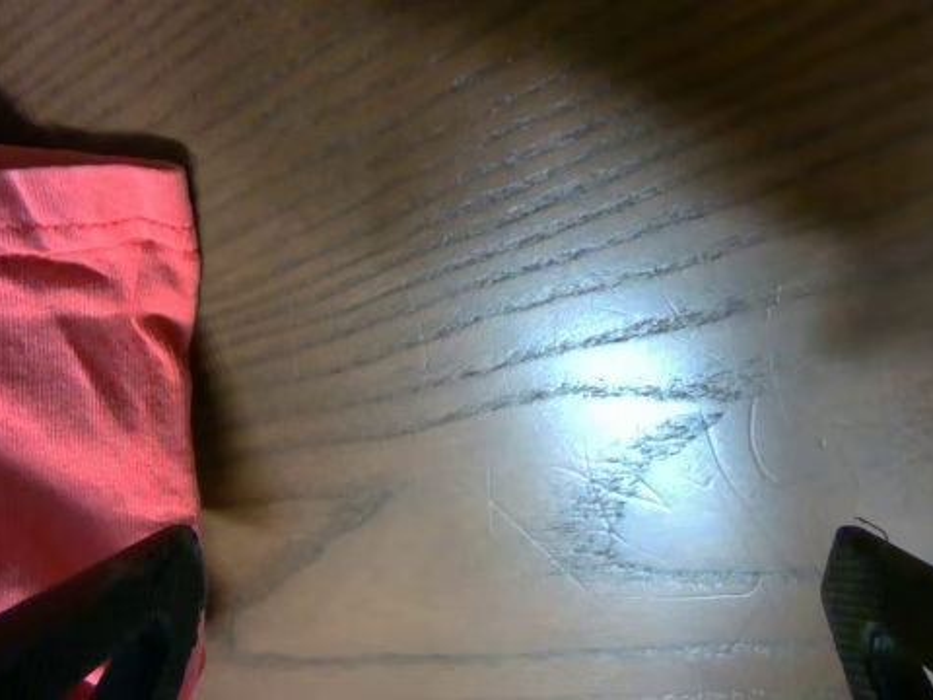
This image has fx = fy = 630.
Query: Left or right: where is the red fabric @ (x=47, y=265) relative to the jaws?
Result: left
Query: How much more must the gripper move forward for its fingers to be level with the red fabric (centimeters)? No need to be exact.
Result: 6
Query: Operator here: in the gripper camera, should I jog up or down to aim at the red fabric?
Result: up
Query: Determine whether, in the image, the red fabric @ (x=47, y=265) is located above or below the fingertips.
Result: above
